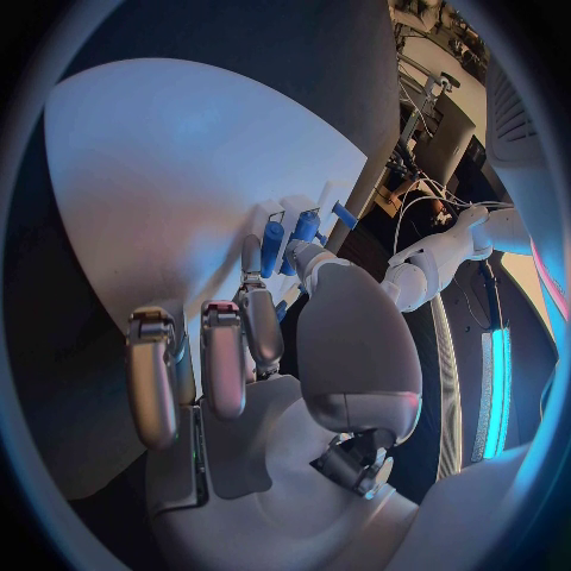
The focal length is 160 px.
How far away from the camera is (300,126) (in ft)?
0.313

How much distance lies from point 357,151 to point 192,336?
0.968ft

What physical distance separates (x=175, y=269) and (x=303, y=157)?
0.121 m

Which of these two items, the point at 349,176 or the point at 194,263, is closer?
the point at 194,263

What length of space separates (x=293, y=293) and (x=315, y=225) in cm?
26.5

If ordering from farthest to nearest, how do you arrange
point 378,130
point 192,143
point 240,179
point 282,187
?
1. point 378,130
2. point 282,187
3. point 240,179
4. point 192,143

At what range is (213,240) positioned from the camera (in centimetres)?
10.1

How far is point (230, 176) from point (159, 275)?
0.204 feet

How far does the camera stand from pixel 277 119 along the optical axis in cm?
7.9

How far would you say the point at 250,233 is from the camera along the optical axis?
0.422 ft

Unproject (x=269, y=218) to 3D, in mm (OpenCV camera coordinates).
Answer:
(-9, -40, 115)

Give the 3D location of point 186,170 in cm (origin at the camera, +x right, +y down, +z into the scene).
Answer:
(-4.4, -4.3, 6.0)

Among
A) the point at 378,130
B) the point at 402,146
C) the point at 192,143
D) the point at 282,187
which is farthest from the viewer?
the point at 402,146

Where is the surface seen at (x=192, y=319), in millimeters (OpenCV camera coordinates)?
(-79, 24, 128)

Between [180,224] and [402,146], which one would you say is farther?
[402,146]

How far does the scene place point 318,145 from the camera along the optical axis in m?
0.124

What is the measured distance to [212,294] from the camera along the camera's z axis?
13.3cm

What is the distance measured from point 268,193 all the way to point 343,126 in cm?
11.5

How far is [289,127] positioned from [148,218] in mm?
97

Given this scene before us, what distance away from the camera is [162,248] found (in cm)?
7.2

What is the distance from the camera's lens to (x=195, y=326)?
0.137m

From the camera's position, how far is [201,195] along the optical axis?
0.246 feet

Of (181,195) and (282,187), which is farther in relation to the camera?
(282,187)
